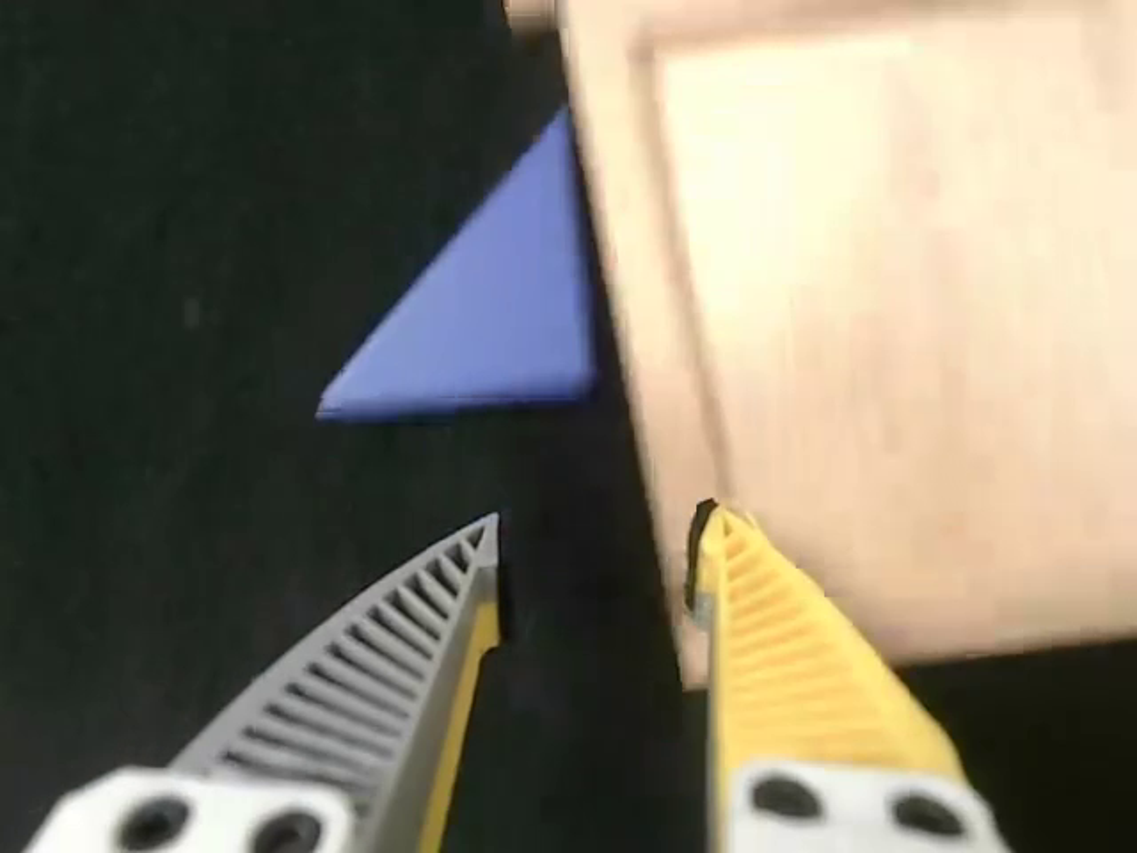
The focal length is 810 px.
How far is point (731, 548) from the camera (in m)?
0.116
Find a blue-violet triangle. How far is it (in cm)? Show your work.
Pixel: (489, 311)
Edges: (435, 258), (590, 388)
Span in pixels = sqrt((590 - 435)^2 + (388 - 258)^2) = 202 px
Physical span ≈ 3.4 cm
Distance from the camera = focal length * physical span / span in pixels = 810 * 3.4 / 202 = 13.6 cm
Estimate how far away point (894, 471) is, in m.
0.135
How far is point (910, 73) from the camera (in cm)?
13.6
